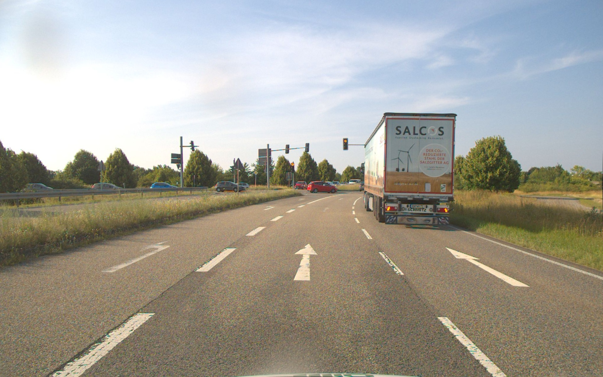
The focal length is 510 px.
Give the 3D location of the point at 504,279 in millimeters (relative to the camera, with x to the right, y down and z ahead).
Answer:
(3343, 1511, 8552)

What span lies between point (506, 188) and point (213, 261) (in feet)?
184

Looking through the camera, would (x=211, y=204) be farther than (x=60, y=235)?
Yes

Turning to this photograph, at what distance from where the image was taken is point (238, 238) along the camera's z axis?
14058 mm

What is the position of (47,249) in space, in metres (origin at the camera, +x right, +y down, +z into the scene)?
(-5.34, 1.27, 10.46)

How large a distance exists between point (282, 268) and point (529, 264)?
5.05 metres

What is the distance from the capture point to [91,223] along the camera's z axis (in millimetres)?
13388

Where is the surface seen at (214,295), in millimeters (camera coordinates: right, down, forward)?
(-1281, 1458, 7049)

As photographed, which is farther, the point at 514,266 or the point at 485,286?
the point at 514,266

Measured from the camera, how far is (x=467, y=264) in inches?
402

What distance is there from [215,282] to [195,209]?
614 inches

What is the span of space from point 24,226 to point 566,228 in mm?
16982

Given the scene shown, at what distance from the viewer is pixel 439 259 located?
10744 mm

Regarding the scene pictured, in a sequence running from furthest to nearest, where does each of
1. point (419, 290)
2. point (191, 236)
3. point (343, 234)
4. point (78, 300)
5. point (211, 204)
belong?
1. point (211, 204)
2. point (343, 234)
3. point (191, 236)
4. point (419, 290)
5. point (78, 300)

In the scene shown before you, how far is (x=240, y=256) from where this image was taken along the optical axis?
1070cm

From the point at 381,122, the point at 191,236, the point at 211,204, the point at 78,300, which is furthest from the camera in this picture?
the point at 211,204

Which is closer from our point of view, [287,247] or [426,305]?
[426,305]

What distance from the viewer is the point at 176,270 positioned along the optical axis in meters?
8.89

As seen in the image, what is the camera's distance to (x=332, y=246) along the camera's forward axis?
41.1ft

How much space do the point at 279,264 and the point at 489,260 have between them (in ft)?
14.8

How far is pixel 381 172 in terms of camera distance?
2015cm

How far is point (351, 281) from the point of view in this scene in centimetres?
807

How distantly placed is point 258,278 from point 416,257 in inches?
163
